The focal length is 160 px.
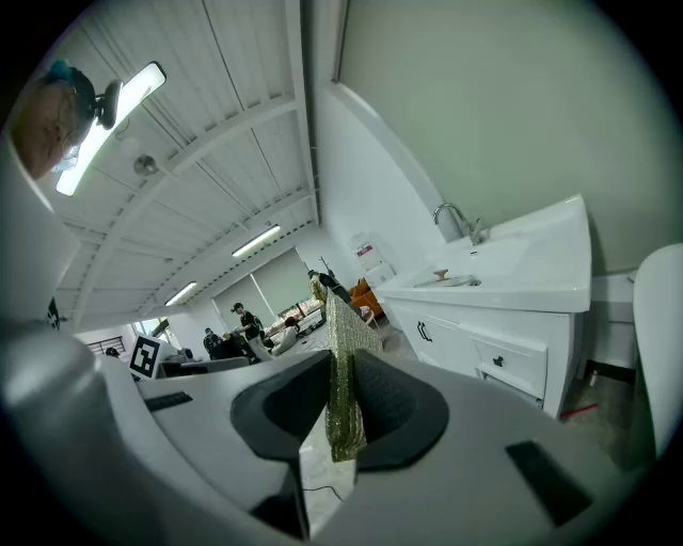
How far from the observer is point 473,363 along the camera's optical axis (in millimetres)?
474

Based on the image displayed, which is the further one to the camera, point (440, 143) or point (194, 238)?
point (194, 238)

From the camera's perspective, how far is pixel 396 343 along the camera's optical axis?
172.3 centimetres

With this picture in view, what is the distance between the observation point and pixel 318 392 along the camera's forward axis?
0.09 meters

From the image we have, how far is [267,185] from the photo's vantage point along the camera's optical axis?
238.2 centimetres

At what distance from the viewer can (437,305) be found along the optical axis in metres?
0.55

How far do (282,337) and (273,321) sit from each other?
0.52 metres

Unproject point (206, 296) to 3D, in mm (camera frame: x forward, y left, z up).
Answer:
(3984, 4119, -726)

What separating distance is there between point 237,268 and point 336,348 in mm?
5093

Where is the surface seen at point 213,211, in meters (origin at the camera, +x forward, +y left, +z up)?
(2.166, 2.148, 1.023)

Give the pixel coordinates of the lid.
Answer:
(454, 280)

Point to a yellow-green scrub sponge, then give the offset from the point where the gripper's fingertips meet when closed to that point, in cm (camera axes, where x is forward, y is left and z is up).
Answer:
(344, 400), offset (-1.1, -0.8, -3.6)

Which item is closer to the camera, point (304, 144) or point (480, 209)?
point (480, 209)

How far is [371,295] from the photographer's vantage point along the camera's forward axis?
8.070ft

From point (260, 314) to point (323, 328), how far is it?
1.88 m

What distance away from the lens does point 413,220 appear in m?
1.12

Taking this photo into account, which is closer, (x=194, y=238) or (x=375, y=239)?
(x=375, y=239)

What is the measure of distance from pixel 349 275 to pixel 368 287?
6.568ft

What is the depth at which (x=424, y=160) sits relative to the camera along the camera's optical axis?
34.94 inches
